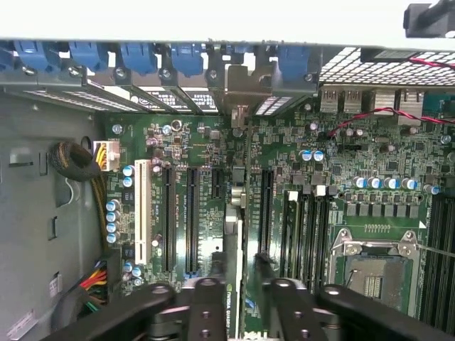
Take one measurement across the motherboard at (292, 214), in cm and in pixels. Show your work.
Actual size ≈ 27.1 cm
Edges: (109, 234), (432, 199)
Apparent size = sqrt((432 - 109)^2 + (234 - 199)^2) = 325 px
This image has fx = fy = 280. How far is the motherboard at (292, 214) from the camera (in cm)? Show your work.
Depth = focal length * actual size / apparent size = 280 * 27.1 / 325 = 23.3 cm
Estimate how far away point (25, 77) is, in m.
0.121
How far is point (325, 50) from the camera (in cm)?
12.3
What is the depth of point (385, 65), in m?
0.146
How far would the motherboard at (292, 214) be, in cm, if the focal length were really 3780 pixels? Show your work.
Depth = focal length * actual size / apparent size = 3780 * 27.1 / 325 = 315.2 cm
